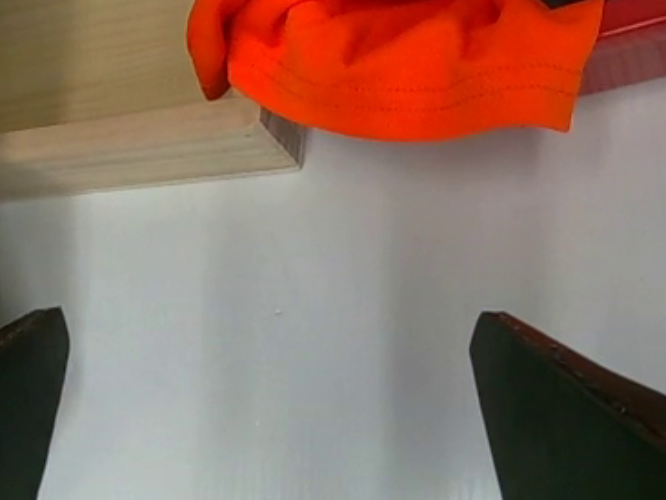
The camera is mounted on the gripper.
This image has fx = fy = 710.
How much distance separates the camera from pixel (421, 286), in centimetres? Just the number.
Answer:
31.2
depth of pixel (586, 459)
I need it in centimetres. Just the number.
Answer:
10.3
Q: distance between pixel (90, 75) and pixel (452, 135), in centimetres? Just the number.
Answer:
24.2
For pixel (452, 135) and pixel (585, 170), which is farther from the camera?
Answer:
pixel (585, 170)
Which of pixel (90, 75) or pixel (284, 190) is the shorter distance from the camera?
Answer:
pixel (284, 190)
For this image, determine the depth of pixel (592, 270). I need it in centimetres. Just the number.
Answer:
29.5
